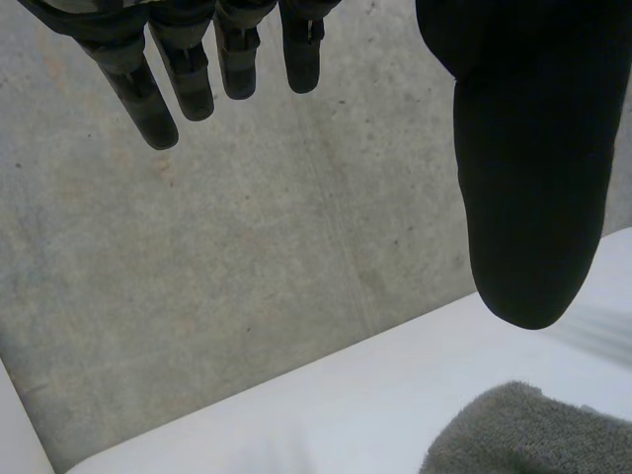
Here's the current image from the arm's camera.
- The spot at (407,142) is how far from the camera?
- It's roughly 722 millimeters from the lens.
- Need depth of the spot at (407,19) from the camera.
- Close to 702 millimeters.
- So how far away from us is the spot at (437,133) in this picture?
- 735 millimeters.
- the spot at (491,347) further than 310 millimeters from cam
(yes/no)
- yes
- In this picture, how far from the camera is the spot at (49,444)?
- About 611 millimeters from the camera.
- Is the spot at (273,211) less than 400 millimeters from the camera? (yes/no)
- no
- Would the spot at (251,389) be more than 2000 millimeters from the camera in this shot? (yes/no)
- no
